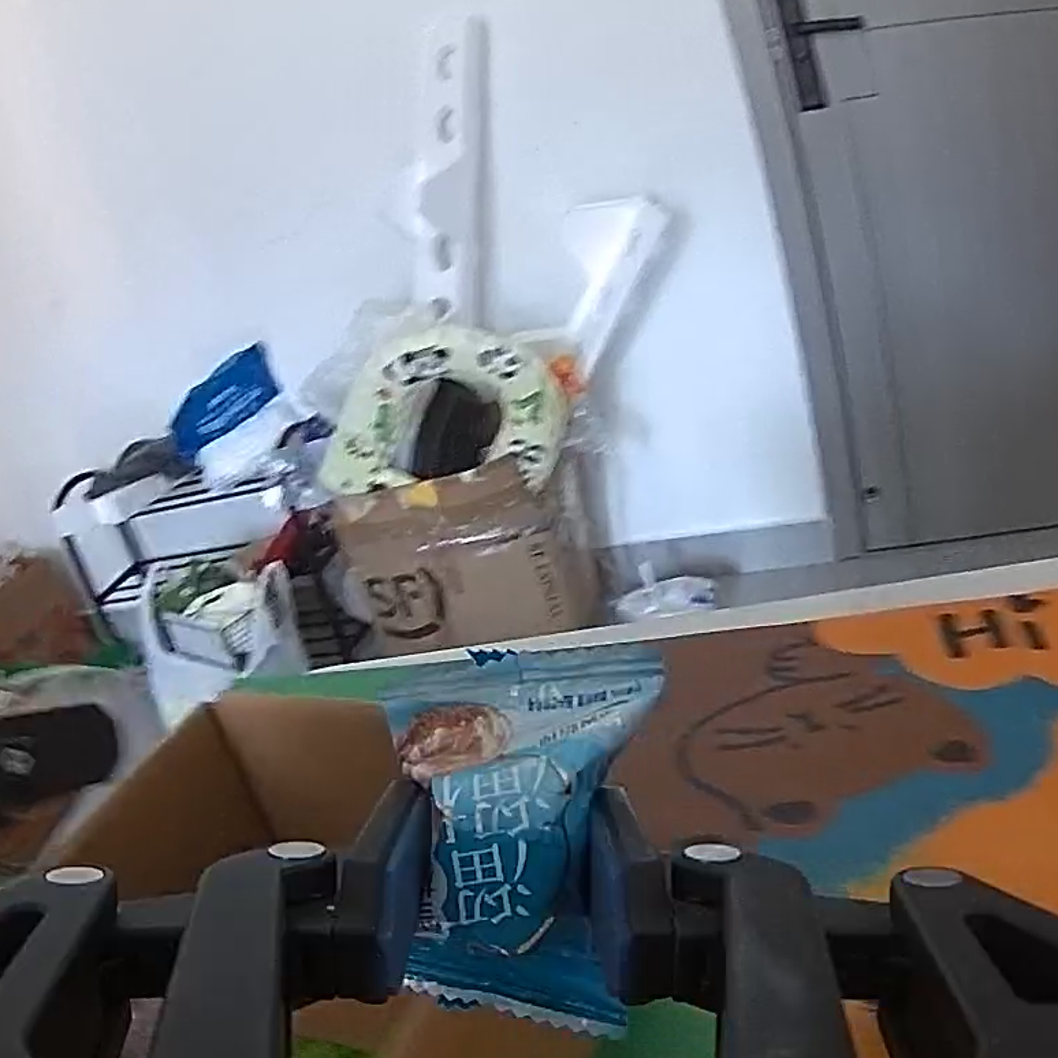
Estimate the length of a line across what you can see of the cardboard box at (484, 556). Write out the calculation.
True size: about 42.6 cm
Opposite edges: (357, 586), (585, 534)
Size in pixels = sqrt((585 - 357)^2 + (586 - 534)^2) = 234 px
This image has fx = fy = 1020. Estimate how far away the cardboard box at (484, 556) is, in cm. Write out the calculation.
Distance from the camera = focal length * true size / size in pixels = 1020 * 42.6 / 234 = 185.7 cm
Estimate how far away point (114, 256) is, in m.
2.018
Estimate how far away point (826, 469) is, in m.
1.884
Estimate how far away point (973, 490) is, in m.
1.828
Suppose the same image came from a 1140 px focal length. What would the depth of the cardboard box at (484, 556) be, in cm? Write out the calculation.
Distance from the camera = focal length * true size / size in pixels = 1140 * 42.6 / 234 = 207.5 cm
